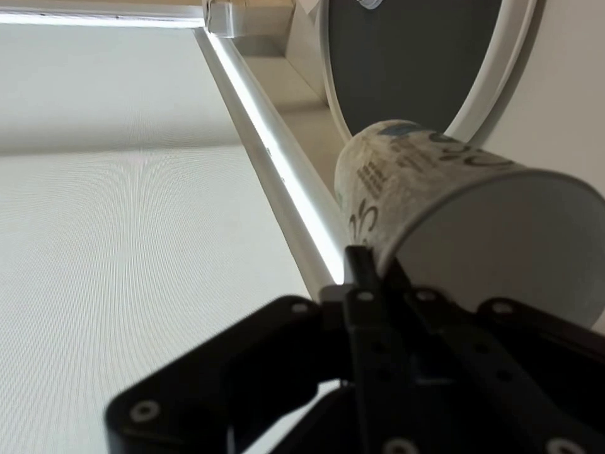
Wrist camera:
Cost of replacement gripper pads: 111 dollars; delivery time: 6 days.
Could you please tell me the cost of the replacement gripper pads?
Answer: 111 dollars
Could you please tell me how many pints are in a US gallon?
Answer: 8 pints
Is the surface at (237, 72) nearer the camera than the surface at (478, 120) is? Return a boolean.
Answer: false
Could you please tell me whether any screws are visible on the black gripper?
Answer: Yes, there are.
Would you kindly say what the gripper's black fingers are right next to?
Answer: A patterned cup
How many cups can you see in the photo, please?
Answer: One
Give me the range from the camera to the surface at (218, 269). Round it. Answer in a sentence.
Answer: I'd estimate 65 cm.
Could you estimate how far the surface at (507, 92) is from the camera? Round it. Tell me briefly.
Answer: Roughly 45 cm.
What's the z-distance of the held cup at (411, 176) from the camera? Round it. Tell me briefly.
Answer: 16 cm, roughly.
